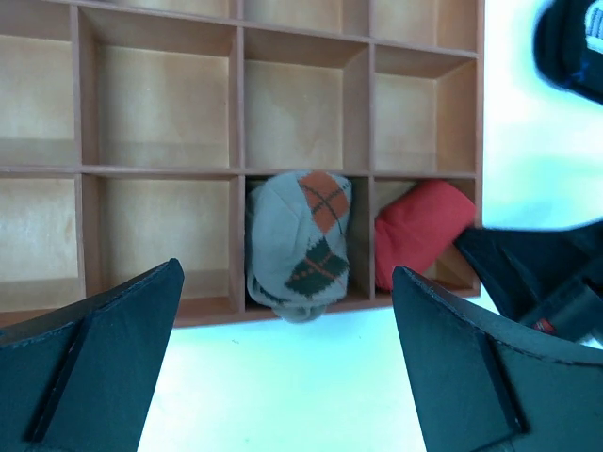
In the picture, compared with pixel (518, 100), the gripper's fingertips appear lower.
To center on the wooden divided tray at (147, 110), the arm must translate left.
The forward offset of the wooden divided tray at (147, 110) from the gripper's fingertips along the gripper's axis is 12.8 cm.
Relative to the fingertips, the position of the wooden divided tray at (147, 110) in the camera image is higher.
